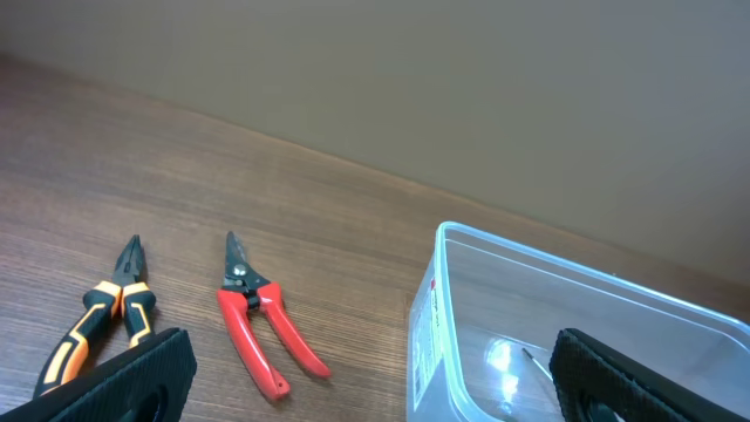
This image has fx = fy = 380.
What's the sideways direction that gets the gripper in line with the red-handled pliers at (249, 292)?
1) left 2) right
1
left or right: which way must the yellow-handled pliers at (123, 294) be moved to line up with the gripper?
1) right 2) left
1
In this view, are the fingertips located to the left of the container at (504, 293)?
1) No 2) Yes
2
